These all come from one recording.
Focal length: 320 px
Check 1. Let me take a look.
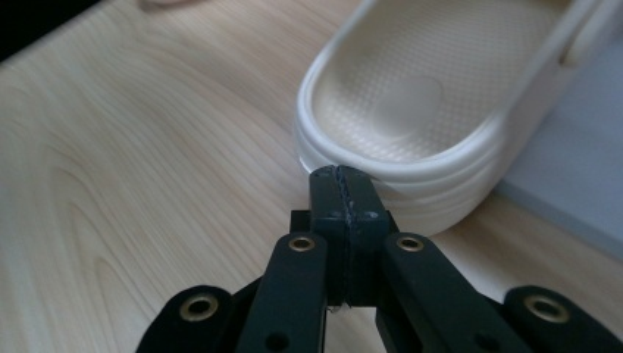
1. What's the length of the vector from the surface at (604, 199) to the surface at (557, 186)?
~0.017 m
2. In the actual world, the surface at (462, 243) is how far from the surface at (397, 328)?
Around 0.090 m.
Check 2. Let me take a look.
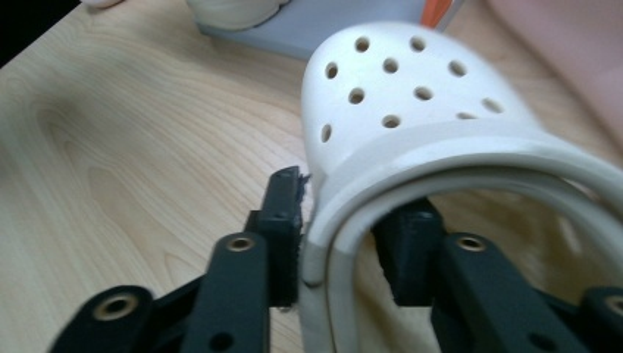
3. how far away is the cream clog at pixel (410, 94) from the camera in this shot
I'd say 0.100 m.
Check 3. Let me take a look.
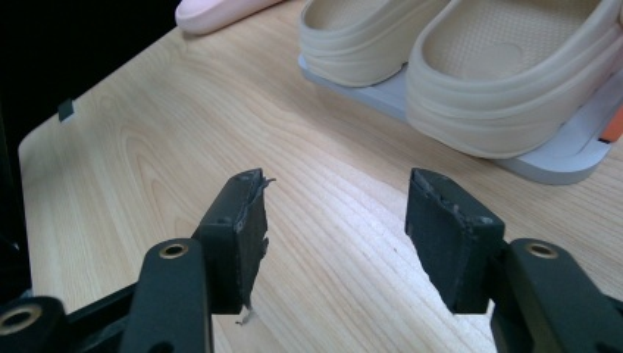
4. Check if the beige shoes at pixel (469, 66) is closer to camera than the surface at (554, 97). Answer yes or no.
No.
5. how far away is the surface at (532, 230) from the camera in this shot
The camera is 0.166 m from the surface at (532, 230).
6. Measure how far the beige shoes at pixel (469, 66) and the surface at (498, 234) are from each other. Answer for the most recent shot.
I get 0.153 m.
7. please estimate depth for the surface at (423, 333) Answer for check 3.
Looks like 0.156 m.
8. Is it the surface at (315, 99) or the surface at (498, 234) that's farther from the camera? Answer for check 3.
Farther: the surface at (315, 99)
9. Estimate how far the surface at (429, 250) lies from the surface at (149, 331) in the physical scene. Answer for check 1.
Roughly 0.057 m in a straight line.
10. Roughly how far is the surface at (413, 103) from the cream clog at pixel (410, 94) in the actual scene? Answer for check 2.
They're about 0.005 m apart.
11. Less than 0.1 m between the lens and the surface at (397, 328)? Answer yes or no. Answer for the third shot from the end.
Yes.
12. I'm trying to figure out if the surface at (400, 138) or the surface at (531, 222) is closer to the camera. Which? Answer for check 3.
The surface at (531, 222).
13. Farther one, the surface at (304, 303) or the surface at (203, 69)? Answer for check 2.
the surface at (203, 69)
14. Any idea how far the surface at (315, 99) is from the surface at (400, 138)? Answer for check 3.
About 0.090 m apart.
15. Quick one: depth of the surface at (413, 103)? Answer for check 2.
Roughly 0.096 m.
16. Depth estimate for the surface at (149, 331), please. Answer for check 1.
Looks like 0.051 m.
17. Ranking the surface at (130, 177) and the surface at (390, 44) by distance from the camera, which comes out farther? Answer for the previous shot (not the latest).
Probably the surface at (130, 177).
